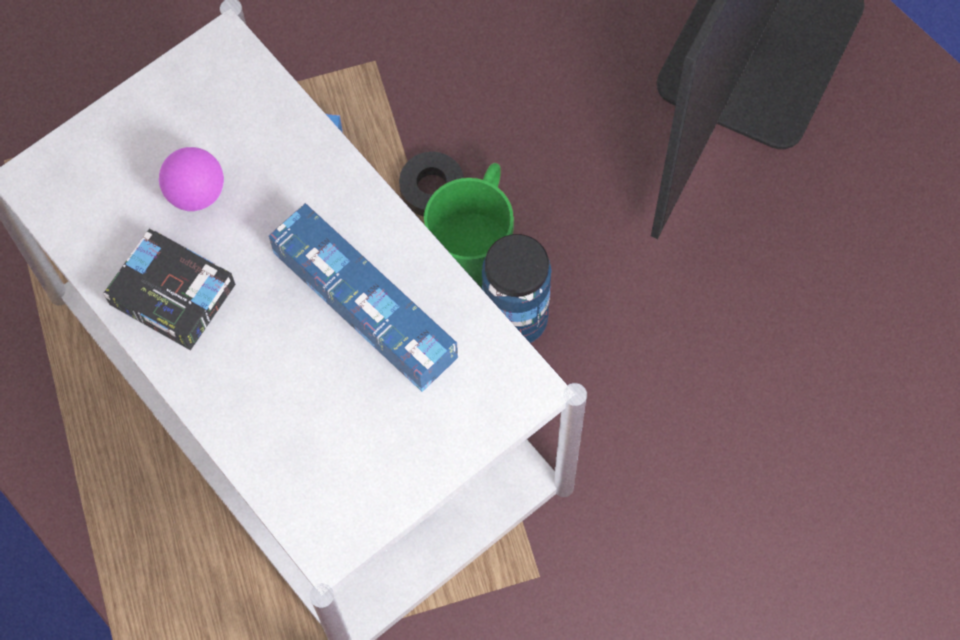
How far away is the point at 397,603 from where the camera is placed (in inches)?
68.45

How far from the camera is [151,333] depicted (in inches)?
61.19

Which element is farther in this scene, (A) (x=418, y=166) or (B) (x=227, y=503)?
(A) (x=418, y=166)

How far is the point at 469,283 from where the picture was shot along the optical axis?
1.568m

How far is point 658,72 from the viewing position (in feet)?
6.457

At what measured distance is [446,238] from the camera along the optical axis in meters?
1.893

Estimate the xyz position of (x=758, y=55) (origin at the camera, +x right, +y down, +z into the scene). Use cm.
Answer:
(30.5, -28.9, 196.3)

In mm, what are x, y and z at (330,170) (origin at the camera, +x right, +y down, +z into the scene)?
(-134, -134, 1609)

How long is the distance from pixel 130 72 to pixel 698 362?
0.699 meters

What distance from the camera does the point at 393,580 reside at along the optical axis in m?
1.747

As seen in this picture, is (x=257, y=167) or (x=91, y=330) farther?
(x=91, y=330)

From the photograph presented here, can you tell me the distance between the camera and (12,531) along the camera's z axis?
8.023 ft

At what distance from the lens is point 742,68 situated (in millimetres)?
1855

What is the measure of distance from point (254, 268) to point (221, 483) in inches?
11.83

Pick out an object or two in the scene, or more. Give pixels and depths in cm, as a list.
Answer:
- box [364,297]: 152.1 cm
- ball [191,179]: 154.8 cm

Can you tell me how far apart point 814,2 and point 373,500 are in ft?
2.749

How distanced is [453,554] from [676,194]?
0.420 meters

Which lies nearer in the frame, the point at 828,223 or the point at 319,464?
the point at 319,464
